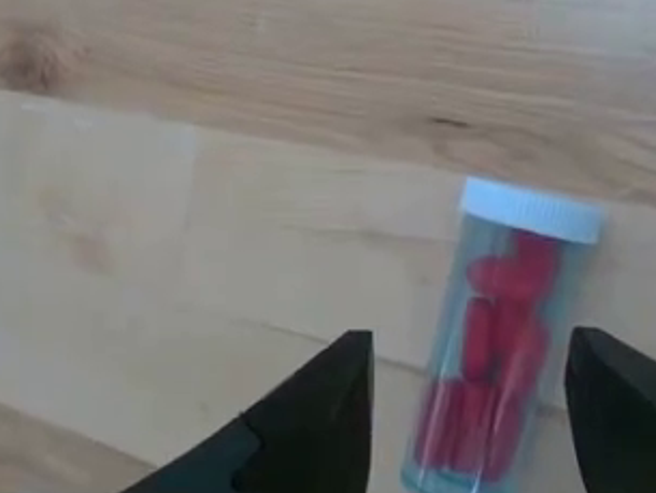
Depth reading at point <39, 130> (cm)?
20.3 centimetres or so.
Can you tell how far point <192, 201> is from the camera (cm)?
About 18.0 centimetres.
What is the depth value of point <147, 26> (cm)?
The camera is 18.6 centimetres from point <147, 26>.
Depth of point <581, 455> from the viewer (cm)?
Roughly 9.4 centimetres.
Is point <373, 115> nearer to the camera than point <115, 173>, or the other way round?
It's point <373, 115>.
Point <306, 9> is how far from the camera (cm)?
16.5 centimetres, roughly.
